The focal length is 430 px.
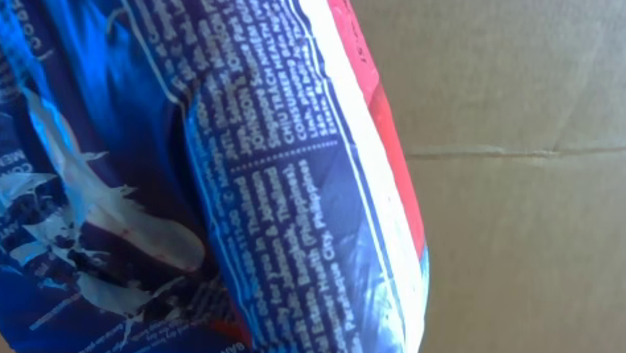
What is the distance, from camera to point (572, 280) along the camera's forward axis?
0.299 m

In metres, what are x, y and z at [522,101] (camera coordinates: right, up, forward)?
(0.120, 0.043, 0.239)

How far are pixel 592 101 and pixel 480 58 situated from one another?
79 mm

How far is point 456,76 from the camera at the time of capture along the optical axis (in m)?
0.229

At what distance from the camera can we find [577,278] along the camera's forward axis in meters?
0.298

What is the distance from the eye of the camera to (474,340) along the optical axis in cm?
31.8

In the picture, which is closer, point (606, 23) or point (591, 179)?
point (606, 23)

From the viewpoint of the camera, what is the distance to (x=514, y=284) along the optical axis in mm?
298

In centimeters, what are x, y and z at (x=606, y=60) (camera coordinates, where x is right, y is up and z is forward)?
(16.6, 6.6, 23.1)

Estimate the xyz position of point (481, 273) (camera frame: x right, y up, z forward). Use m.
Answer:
(0.118, -0.067, 0.290)

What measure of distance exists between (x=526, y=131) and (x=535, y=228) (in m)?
0.072

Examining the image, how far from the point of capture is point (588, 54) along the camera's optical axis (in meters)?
0.229

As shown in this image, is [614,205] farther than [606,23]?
Yes

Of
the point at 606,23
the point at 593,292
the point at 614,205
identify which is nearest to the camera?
the point at 606,23

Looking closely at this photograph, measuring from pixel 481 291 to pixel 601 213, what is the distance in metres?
0.096

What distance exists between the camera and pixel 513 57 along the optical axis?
22.7cm

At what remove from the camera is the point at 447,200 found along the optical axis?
26.3 centimetres

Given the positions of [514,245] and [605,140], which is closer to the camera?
[605,140]

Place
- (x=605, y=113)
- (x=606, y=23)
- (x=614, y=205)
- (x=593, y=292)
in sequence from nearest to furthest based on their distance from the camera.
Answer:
(x=606, y=23) < (x=605, y=113) < (x=614, y=205) < (x=593, y=292)

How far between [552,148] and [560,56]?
0.184ft

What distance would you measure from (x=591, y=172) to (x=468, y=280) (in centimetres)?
10.7

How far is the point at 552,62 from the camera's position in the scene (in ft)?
0.755

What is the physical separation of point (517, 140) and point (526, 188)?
35 millimetres
